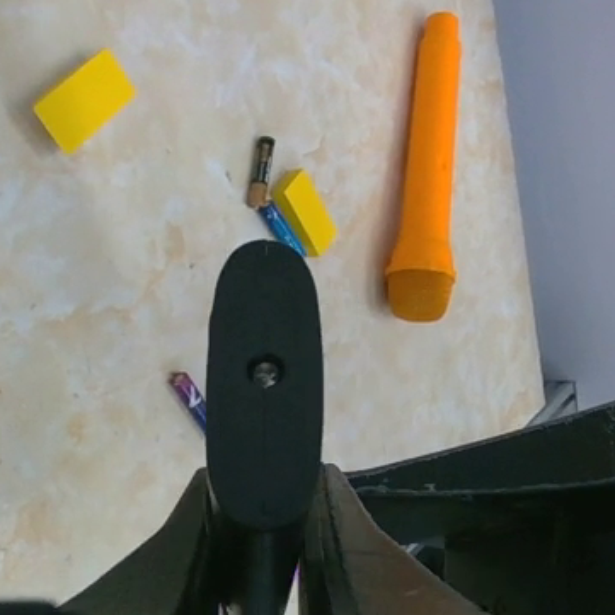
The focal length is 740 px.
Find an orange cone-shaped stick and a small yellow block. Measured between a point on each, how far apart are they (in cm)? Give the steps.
Orange cone-shaped stick: at (418, 270), depth: about 51.2 cm
Small yellow block: at (92, 94), depth: about 33.7 cm
Gap across the image: about 19.1 cm
Depth gap = 51.2 - 33.7 = 17.5 cm
Straight-line distance = sqrt(gap across the image^2 + depth gap^2) = sqrt(19.1^2 + 17.5^2) = 25.9 cm
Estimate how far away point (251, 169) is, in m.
0.435
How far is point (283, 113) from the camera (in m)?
0.454
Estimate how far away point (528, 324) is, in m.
0.726
